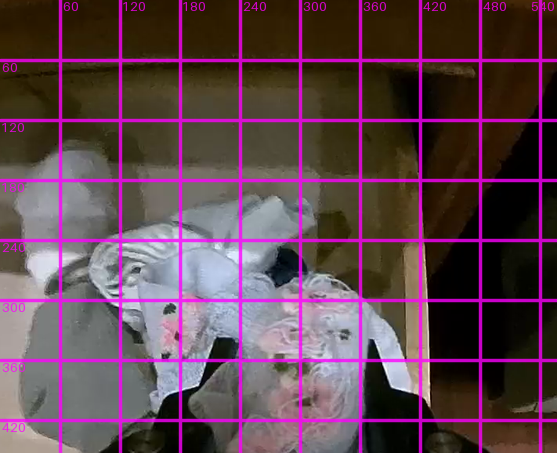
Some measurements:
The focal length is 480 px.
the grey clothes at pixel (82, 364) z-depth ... 9 inches
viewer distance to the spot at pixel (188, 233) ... 8 inches
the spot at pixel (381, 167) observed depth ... 11 inches
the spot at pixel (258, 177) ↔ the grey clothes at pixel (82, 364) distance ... 6 inches
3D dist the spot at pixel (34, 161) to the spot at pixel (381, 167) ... 10 inches
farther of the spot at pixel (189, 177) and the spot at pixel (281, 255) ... The spot at pixel (189, 177)
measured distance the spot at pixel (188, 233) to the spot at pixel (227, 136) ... 5 inches
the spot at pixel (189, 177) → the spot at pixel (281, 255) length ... 3 inches
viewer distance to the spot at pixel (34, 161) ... 12 inches
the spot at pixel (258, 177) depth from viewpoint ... 12 inches
